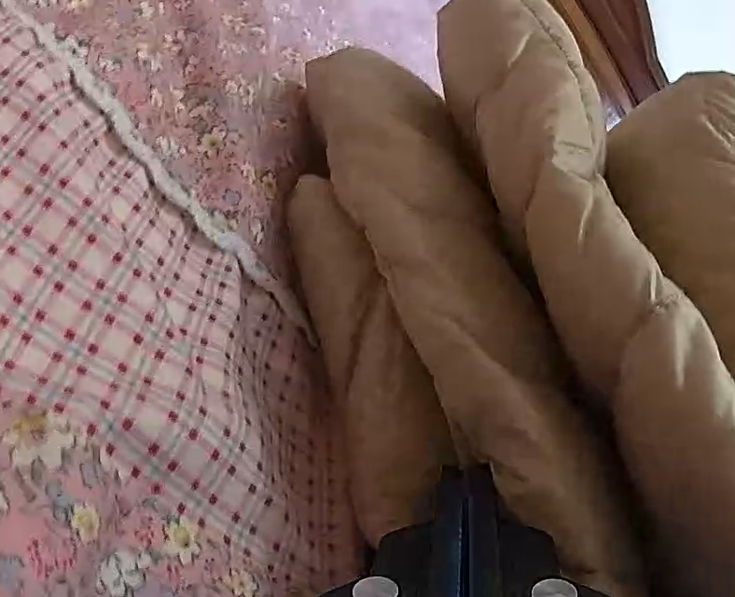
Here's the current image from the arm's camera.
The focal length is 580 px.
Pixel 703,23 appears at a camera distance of 181.6 cm.
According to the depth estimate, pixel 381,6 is 49.8 cm from the camera.
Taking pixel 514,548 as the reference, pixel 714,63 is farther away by 183.6 cm.
